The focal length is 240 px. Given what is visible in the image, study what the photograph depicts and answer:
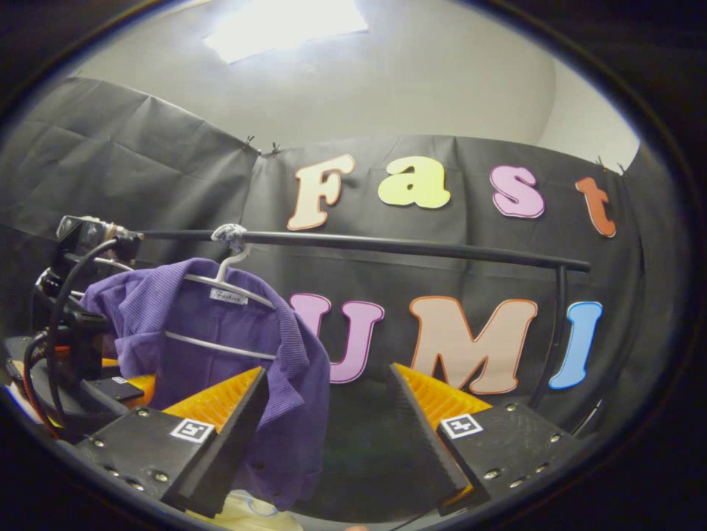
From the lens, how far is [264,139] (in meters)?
1.09

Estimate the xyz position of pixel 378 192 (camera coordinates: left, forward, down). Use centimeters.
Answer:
(-8.9, 76.9, -28.1)

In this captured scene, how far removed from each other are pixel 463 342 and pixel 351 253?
424mm

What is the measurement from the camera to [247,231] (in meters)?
0.30

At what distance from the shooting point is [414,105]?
824 millimetres

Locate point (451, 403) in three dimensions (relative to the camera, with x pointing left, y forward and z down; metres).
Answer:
(-0.047, 0.083, 0.070)

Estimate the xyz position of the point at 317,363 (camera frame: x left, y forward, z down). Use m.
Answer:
(0.050, 0.319, 0.166)

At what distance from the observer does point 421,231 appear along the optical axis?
667mm

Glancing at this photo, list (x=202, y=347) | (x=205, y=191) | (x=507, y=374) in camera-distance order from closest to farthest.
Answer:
(x=202, y=347), (x=507, y=374), (x=205, y=191)

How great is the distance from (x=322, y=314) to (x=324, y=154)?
0.78 meters

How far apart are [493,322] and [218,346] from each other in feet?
1.91

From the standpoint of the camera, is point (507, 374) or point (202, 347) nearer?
point (202, 347)

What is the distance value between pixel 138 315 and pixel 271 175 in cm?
98.2

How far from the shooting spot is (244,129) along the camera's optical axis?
1039mm

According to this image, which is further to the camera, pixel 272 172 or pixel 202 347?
pixel 272 172

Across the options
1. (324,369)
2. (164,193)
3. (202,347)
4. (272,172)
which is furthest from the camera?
(272,172)

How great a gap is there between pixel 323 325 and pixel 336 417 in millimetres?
323

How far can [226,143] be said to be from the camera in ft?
2.88

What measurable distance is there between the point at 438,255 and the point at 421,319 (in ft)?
1.10

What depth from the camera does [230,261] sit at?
11.26 inches

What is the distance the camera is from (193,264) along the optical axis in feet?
0.82

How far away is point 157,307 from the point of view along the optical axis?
20.2 centimetres

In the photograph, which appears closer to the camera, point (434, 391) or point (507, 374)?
point (434, 391)
